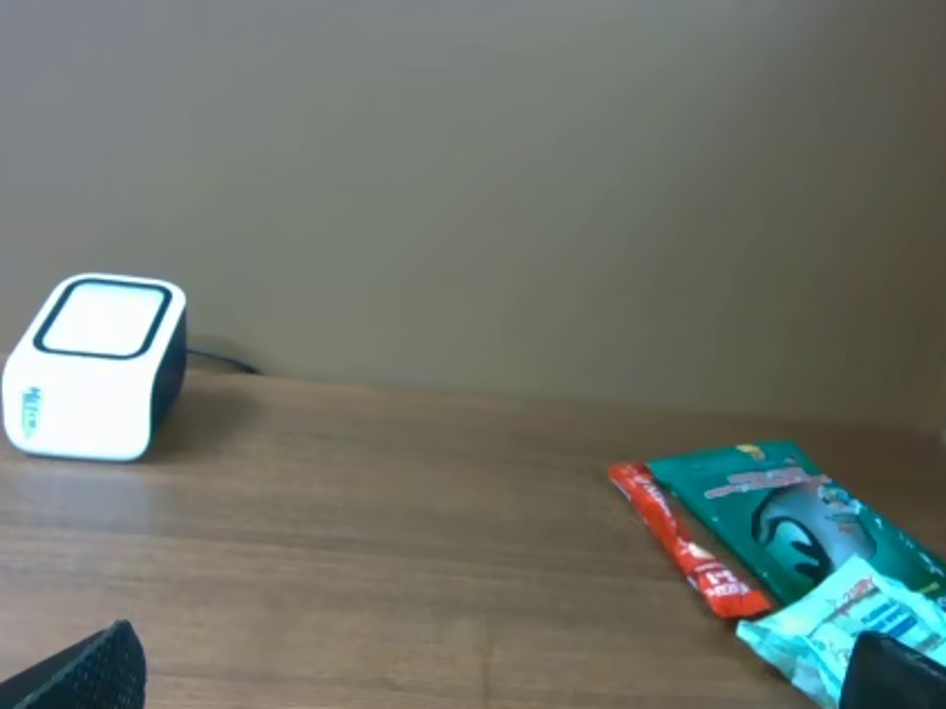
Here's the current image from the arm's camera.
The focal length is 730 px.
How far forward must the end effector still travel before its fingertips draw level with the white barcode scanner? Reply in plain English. Ignoring sideways offset, the white barcode scanner is ahead of the fingertips along the tool axis by 13.6 in.
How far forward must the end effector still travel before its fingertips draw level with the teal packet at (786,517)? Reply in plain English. Ignoring sideways offset, the teal packet at (786,517) is ahead of the fingertips along the tool axis by 13.6 in.
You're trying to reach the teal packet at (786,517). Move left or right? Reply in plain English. With respect to the fingers, the teal packet at (786,517) is located on the right.
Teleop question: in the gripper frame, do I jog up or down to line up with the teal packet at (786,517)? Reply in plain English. For pointing at the teal packet at (786,517), the required vertical shift in gripper coordinates is down.
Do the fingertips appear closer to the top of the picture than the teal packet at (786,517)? No.
